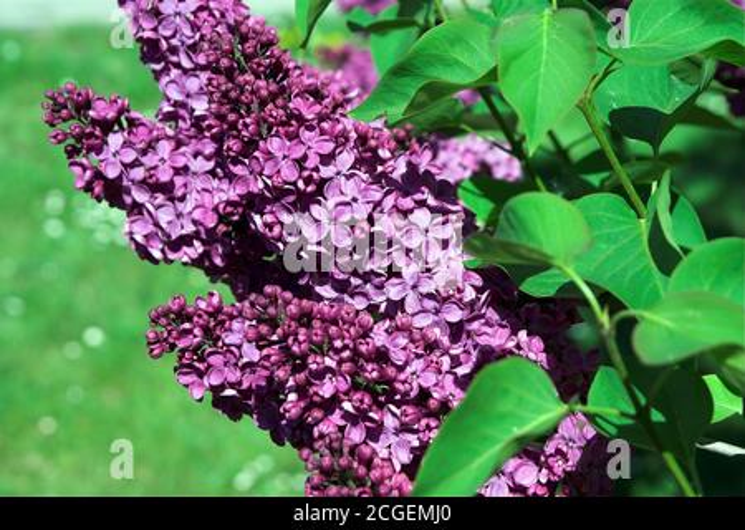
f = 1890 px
Input: How far from the camera would you say the green leaf at (489, 428) is?
A) 0.640 meters
B) 0.197 meters
C) 0.432 meters
D) 0.292 meters
Output: A
Input: What's the distance to the surface at (341, 207) from the camera position?
A) 0.456 meters
B) 0.741 meters
Output: B
Input: Between the green leaf at (489, 428) and the surface at (70, 105), how far is it?
A) 0.249 meters
B) 0.386 meters
C) 0.598 meters
D) 0.927 meters
Output: A
Input: Let me know the depth of the surface at (70, 105).
A) 1.656 meters
B) 0.783 meters
Output: B
Input: Give me the direct distance from the surface at (739, 252) to the surface at (341, 207).
A) 0.335 meters
B) 0.164 meters
Output: B
Input: Work out how far the surface at (739, 252) is from the camera's viewpoint.
A) 0.657 meters
B) 1.005 meters
C) 0.430 meters
D) 0.281 meters
Output: A
Input: Please tell me the depth of the surface at (399, 265) as seen from the camera.
A) 0.343 meters
B) 0.744 meters
C) 3.499 meters
D) 1.613 meters
Output: B
